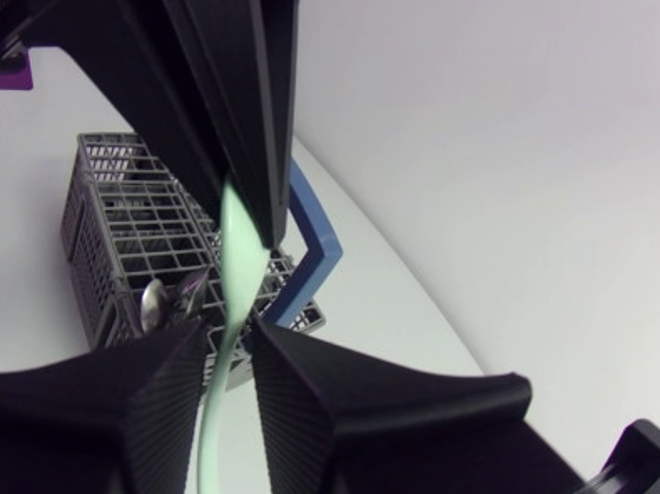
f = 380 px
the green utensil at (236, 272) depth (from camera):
0.093 m
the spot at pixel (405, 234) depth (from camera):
0.749 m
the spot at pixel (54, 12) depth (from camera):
0.056 m
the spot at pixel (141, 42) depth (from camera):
0.064 m
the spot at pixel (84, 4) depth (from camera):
0.056 m
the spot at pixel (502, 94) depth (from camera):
0.594 m
